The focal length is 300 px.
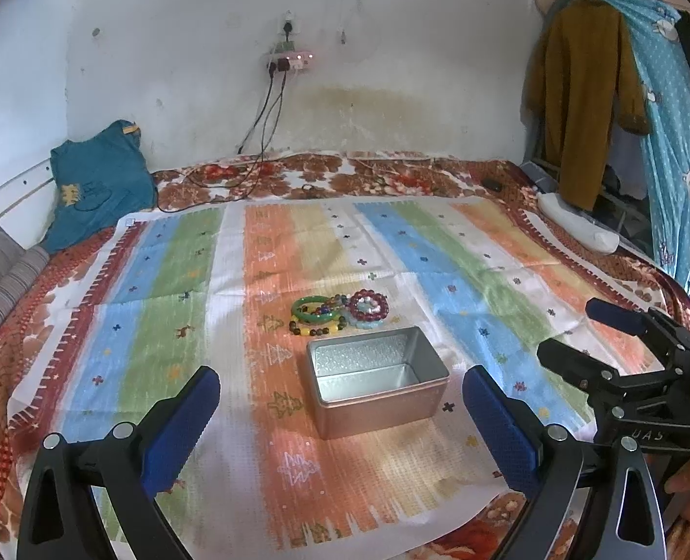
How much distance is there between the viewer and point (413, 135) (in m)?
1.13

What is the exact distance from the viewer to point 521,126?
115.1cm

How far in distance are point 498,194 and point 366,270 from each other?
0.81 m

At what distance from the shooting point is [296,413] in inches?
12.25

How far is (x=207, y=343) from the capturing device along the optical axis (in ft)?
1.26

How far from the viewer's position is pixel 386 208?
86.2cm

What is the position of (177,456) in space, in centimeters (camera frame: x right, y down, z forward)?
(-5.0, 5.2, 6.7)

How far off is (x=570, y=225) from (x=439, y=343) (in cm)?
87.1

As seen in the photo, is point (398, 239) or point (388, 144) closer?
point (398, 239)

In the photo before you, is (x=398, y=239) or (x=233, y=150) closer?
(x=398, y=239)

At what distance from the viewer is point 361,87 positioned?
97.4 centimetres

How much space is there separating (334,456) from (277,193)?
0.79m

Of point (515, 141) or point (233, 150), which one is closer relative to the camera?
point (233, 150)

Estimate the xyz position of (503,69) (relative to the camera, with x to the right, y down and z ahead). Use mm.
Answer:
(726, -968, 977)

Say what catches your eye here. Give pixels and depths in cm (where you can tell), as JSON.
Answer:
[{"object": "mustard coat", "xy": [579, 107]}, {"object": "teal garment", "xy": [97, 179], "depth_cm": 70.3}, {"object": "power strip", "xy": [290, 58], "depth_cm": 82.0}, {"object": "floral bedspread", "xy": [336, 174], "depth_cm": 101.1}]

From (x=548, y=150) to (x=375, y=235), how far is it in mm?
1075

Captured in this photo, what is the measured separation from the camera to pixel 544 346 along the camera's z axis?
13.8 centimetres

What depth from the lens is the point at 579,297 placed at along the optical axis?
0.55 meters
